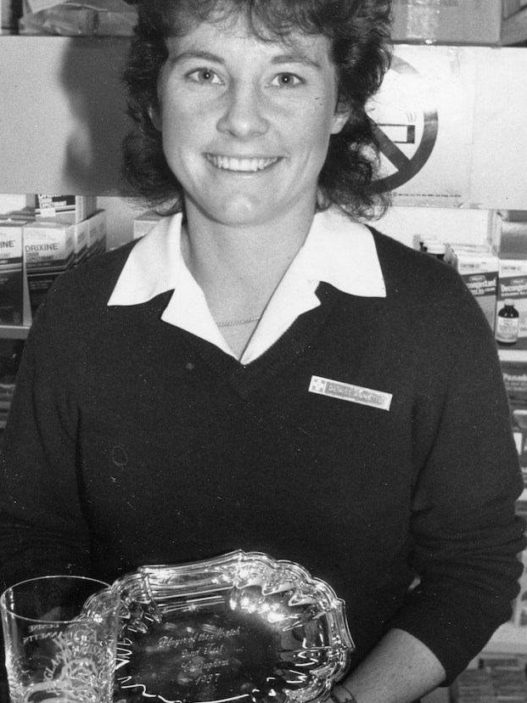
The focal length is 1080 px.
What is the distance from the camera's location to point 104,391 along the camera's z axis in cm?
148

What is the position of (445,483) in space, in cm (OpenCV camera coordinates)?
(24, 17, 141)

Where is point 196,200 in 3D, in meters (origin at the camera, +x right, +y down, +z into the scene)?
(-0.09, -0.20, 1.41)

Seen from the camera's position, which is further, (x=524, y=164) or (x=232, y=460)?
(x=524, y=164)

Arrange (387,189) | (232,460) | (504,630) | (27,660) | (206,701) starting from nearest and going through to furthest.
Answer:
1. (27,660)
2. (206,701)
3. (232,460)
4. (387,189)
5. (504,630)

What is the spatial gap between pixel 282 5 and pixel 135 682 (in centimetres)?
80

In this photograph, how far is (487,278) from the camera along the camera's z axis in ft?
8.03

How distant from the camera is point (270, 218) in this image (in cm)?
141

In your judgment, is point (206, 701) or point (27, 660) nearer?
point (27, 660)

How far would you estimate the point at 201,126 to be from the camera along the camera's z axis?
134 cm

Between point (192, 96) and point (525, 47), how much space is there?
1.27 m

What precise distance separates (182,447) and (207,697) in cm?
39

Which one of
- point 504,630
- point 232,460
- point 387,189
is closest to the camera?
point 232,460

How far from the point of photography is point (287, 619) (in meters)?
1.17

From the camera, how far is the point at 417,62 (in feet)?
7.78

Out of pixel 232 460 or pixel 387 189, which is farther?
pixel 387 189

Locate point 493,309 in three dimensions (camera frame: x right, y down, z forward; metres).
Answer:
(0.52, -0.10, 2.46)

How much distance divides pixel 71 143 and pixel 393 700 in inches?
61.3

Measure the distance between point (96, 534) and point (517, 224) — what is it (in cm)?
143

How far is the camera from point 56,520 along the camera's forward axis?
59.8 inches

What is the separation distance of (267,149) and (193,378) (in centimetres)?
33

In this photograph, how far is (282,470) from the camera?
4.69ft

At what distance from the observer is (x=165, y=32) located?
4.54 ft
